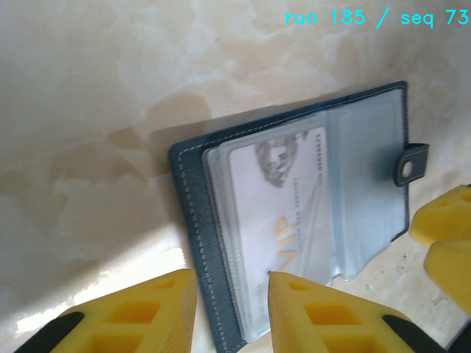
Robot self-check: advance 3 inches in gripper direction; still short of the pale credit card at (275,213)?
Nope

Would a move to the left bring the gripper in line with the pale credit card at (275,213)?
Nope

